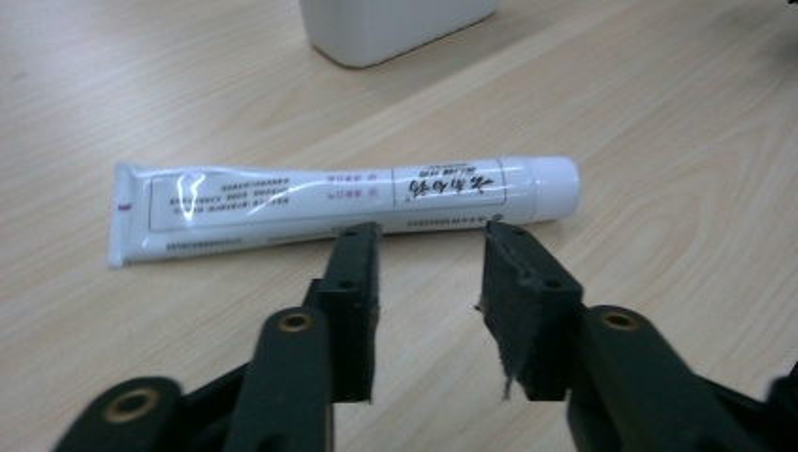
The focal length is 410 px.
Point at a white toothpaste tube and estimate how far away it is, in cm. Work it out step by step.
Pixel: (194, 211)
Edges: (112, 215), (575, 206)
Apparent span = √((575 - 112)² + (215 - 206)²) = 463 px
Physical span ≈ 20.0 cm
Distance = focal length · physical span / apparent span = 410 · 20.0 / 463 = 17.7 cm
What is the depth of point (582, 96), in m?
0.249
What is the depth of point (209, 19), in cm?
31.2
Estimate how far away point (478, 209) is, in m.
0.168
